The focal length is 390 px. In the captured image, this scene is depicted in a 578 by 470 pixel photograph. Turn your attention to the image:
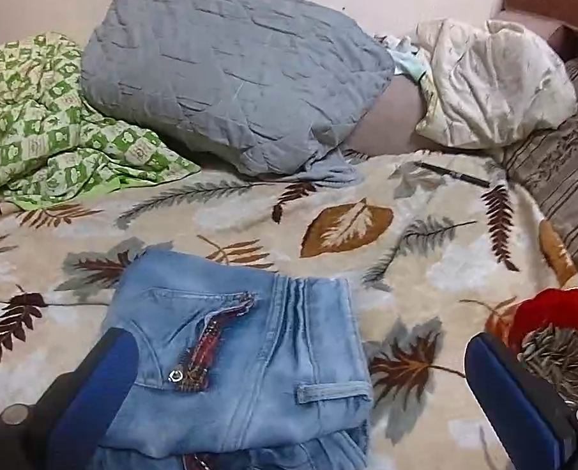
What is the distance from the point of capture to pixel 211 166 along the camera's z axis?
71.1 centimetres

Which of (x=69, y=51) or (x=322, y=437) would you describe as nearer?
(x=322, y=437)

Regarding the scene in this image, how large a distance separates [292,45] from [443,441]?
650mm

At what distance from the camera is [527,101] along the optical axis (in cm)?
64.6

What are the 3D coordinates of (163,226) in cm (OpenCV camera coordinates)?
(-18.3, -1.2, 55.2)

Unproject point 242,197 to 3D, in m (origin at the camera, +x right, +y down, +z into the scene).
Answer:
(-0.074, -0.059, 0.620)

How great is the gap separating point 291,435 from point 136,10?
2.673ft

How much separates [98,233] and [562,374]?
0.620 meters

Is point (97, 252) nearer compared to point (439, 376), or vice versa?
point (439, 376)

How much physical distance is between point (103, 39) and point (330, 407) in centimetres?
80.4

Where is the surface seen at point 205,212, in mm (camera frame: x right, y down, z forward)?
(-126, -33, 583)

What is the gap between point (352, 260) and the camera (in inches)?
19.81

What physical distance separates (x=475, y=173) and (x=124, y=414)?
71.2cm

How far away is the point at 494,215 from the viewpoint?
0.579 m

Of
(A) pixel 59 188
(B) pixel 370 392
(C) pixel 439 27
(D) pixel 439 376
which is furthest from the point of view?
(C) pixel 439 27

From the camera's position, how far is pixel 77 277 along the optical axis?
445 millimetres

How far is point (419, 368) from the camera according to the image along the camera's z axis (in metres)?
0.357

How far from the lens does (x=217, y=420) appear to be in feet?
0.786

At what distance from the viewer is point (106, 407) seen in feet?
0.296

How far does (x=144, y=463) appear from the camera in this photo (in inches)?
8.62

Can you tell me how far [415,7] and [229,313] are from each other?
3.201 feet

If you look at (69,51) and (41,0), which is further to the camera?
(41,0)

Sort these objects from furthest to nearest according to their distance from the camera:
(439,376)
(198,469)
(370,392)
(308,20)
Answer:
1. (308,20)
2. (439,376)
3. (370,392)
4. (198,469)
